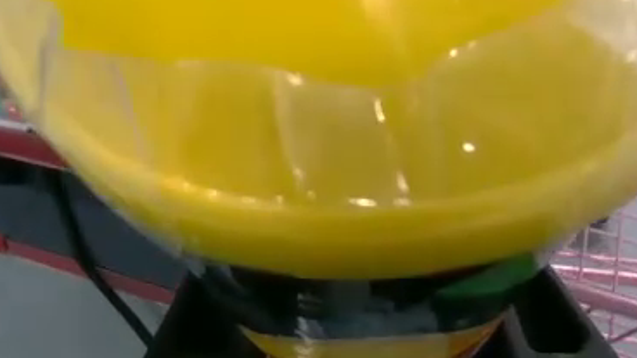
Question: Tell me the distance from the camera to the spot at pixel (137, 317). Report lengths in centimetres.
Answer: 107.2 cm

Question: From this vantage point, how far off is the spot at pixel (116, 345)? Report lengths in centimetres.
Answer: 107.5 cm

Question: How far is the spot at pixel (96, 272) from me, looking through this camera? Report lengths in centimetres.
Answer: 108.4 cm

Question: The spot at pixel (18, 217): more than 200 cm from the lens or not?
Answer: no

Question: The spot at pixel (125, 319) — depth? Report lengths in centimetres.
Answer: 107.5 cm

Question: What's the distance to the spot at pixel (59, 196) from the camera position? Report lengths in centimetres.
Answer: 116.5 cm

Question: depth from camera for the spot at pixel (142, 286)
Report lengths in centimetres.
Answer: 104.4 cm

